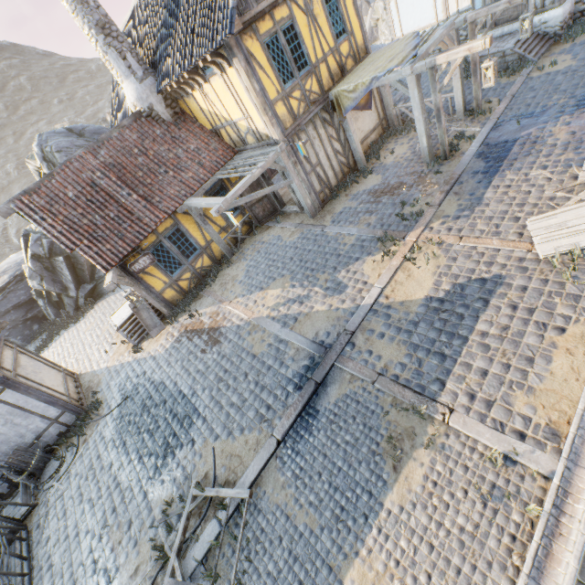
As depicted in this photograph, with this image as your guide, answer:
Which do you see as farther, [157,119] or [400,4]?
[400,4]

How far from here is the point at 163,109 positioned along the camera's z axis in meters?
11.1

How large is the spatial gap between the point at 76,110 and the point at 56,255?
73.8m

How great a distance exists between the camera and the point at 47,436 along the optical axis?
9.50 m

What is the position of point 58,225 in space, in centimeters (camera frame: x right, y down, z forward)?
(-755, -217, 945)

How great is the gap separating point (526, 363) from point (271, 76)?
32.1 ft

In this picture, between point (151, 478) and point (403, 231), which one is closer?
point (151, 478)

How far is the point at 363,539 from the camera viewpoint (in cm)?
446

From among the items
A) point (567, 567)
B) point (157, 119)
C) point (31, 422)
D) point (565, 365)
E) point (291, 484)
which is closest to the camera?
point (567, 567)

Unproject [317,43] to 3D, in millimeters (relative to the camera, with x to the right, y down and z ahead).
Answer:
(828, -8210, 9641)

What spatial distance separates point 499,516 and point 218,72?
1183cm

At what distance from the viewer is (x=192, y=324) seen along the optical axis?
1055 cm

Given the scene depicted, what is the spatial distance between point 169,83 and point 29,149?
236 ft

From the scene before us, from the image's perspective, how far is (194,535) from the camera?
550 cm

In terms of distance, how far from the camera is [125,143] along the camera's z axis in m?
10.8

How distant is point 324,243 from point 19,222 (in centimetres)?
5265

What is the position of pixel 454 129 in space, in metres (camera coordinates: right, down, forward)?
(5.89, -5.92, 10.62)

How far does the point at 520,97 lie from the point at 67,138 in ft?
68.8

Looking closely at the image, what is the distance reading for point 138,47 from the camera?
41.0ft

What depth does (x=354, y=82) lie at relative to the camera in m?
9.43

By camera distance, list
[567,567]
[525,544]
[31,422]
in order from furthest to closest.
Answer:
[31,422]
[525,544]
[567,567]

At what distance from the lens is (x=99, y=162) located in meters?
10.3

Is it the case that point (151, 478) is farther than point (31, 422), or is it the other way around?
point (31, 422)
